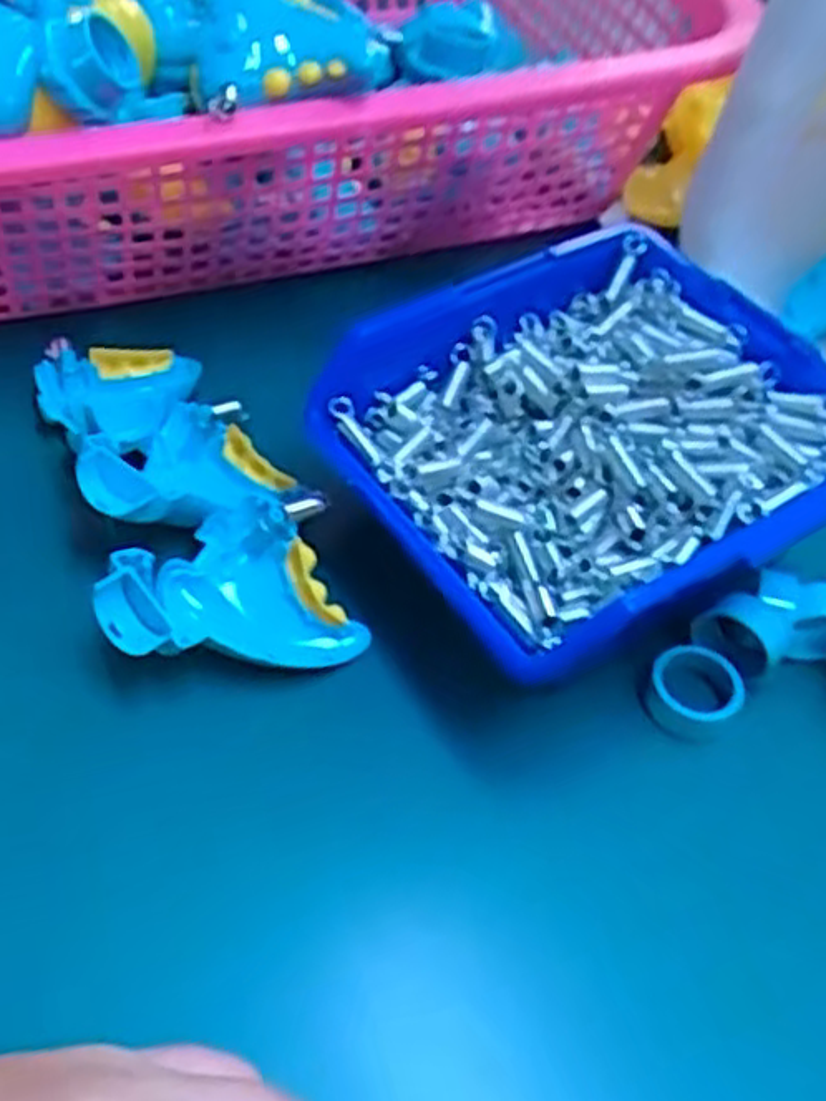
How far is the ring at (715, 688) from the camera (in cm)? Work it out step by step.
Opposite edges: (650, 683), (744, 683)
True size ≈ 2.7 cm
Size in the image = 744 − 650 = 94 px
Focal length ≈ 1090 px
Depth = focal length × true size / size in the image = 1090 × 2.7 / 94 = 31.3 cm
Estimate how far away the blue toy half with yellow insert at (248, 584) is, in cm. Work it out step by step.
Opposite edges: (100, 629), (368, 629)
True size ≈ 7.9 cm
Size in the image = 368 − 100 = 268 px
Depth = focal length × true size / size in the image = 1090 × 7.9 / 268 = 32.1 cm
